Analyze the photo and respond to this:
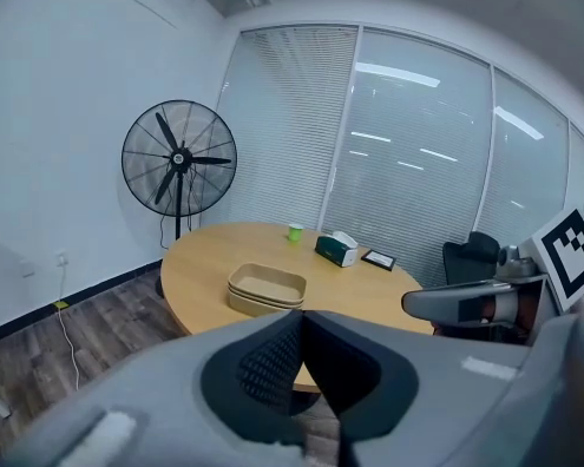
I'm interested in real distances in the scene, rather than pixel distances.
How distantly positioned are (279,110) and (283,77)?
0.944 ft

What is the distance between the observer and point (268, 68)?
110.2 centimetres

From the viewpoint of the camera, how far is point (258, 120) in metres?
1.22

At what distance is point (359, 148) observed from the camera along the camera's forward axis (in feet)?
3.48

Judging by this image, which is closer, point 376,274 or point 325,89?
point 376,274

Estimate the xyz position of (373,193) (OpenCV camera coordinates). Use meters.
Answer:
(0.541, -0.262, 1.100)

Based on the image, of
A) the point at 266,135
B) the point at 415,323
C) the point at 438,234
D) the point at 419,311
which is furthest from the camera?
the point at 266,135

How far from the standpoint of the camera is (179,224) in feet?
4.07

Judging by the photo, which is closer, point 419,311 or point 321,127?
point 419,311

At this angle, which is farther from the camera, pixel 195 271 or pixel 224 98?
pixel 224 98

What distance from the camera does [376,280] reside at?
0.63 meters

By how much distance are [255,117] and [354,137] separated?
30.35 inches

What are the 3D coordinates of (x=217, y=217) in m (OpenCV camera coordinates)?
(-0.651, -0.136, 1.496)

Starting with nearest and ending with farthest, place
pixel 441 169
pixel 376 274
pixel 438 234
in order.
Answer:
pixel 376 274, pixel 441 169, pixel 438 234

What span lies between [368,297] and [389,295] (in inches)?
3.80

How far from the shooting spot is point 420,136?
0.92 m

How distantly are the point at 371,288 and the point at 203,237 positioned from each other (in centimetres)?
65.8

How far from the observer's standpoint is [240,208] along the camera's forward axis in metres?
1.41

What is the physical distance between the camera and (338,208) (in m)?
1.19

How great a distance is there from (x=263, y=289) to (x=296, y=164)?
1.01 meters

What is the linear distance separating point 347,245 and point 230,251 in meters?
0.45

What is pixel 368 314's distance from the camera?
42.7cm

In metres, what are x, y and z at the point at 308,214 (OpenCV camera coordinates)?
(0.118, -0.139, 1.258)
